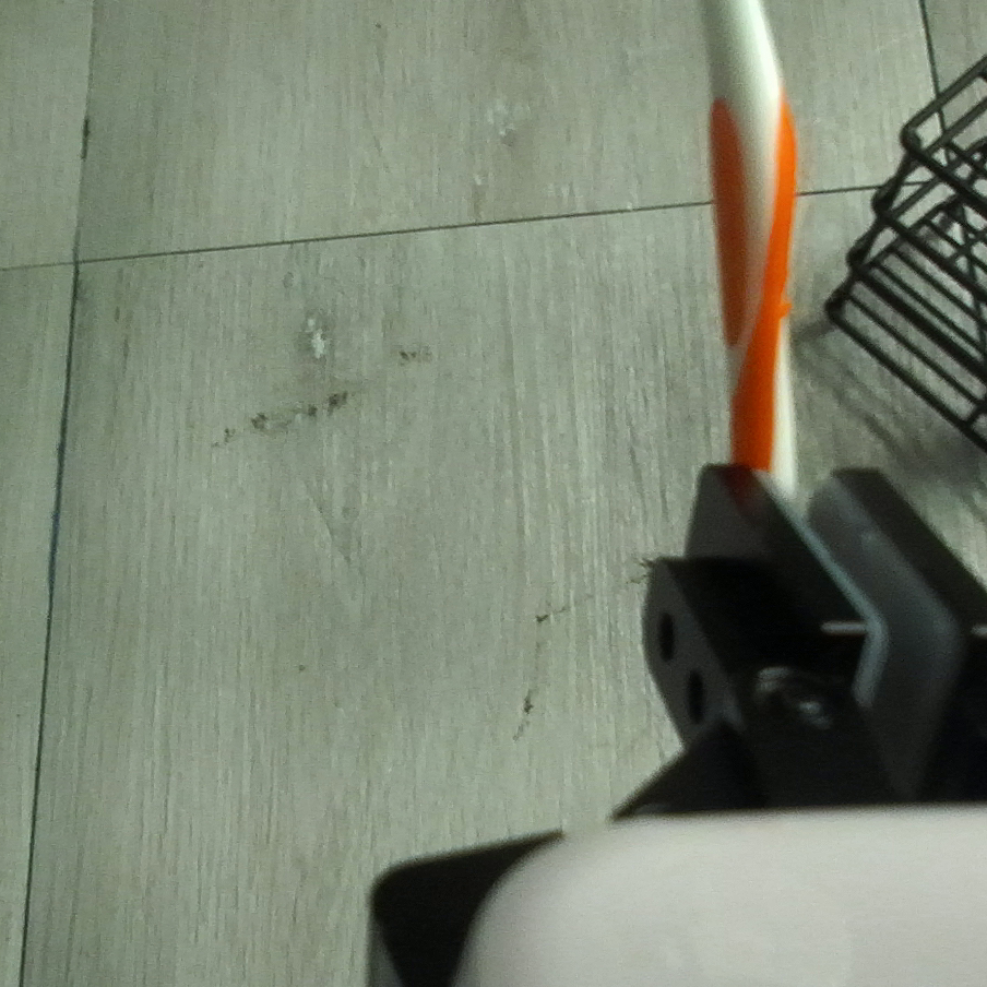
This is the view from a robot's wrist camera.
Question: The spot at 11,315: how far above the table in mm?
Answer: 0 mm

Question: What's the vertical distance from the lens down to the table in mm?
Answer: 371 mm

